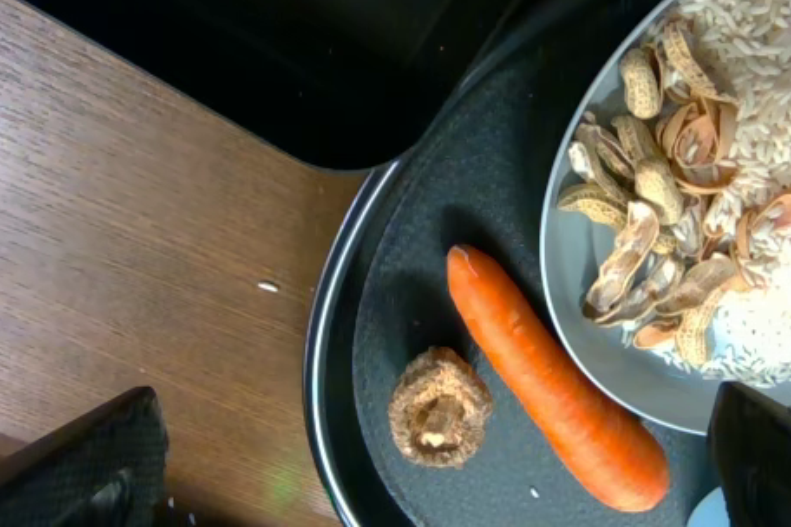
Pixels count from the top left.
What is the lateral distance, with direction, from the gripper tips to the carrot at x=554, y=380 (cm)? No need to be exact. Return JSON. Use signs: + is right.
Answer: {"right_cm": 4}
Is the gripper going to be short of the brown scrap at x=439, y=408 even after moving 3 cm in the direction it points? Return JSON.
Answer: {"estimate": true}
Forward distance along the gripper's axis, fingertips to the carrot at x=554, y=380 (cm)? No need to be exact. Return JSON.
Answer: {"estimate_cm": 8}
